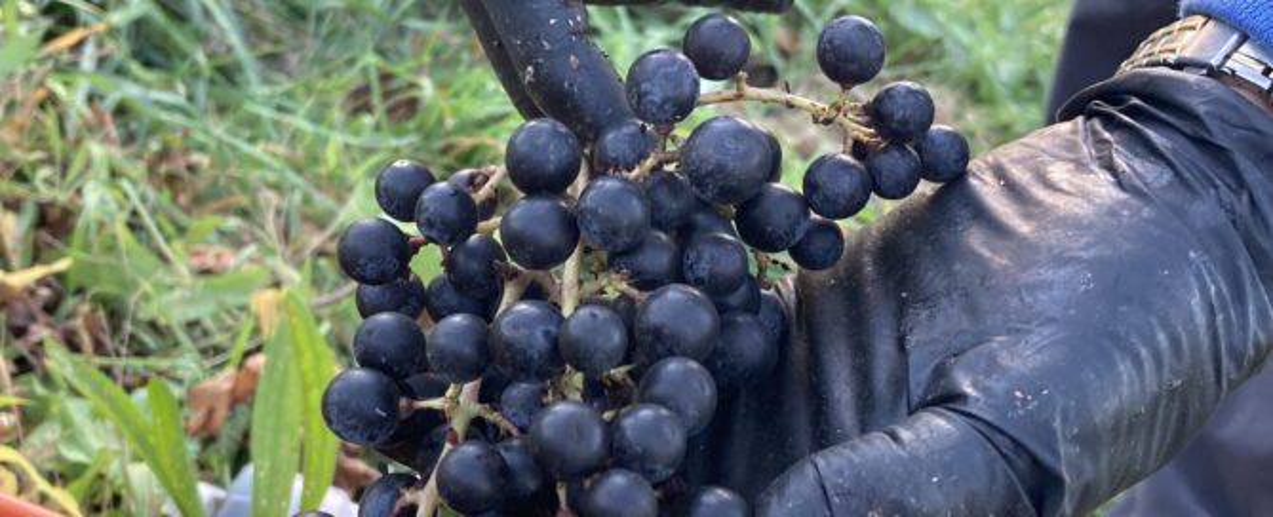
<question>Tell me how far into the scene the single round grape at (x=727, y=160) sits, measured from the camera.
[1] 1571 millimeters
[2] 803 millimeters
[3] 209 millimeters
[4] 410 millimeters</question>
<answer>[4] 410 millimeters</answer>
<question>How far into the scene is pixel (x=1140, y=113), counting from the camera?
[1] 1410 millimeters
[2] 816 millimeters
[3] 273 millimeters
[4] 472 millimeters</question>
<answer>[4] 472 millimeters</answer>
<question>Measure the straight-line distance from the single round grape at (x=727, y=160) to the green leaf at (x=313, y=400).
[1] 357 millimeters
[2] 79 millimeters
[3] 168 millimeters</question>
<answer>[3] 168 millimeters</answer>
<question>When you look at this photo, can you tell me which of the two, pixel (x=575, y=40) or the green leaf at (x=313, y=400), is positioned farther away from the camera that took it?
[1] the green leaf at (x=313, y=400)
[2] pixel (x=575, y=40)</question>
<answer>[1] the green leaf at (x=313, y=400)</answer>
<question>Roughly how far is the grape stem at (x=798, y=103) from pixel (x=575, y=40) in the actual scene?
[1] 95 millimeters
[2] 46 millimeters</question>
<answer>[2] 46 millimeters</answer>
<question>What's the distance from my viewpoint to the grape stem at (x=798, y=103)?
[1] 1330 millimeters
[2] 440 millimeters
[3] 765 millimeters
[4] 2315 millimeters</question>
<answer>[2] 440 millimeters</answer>
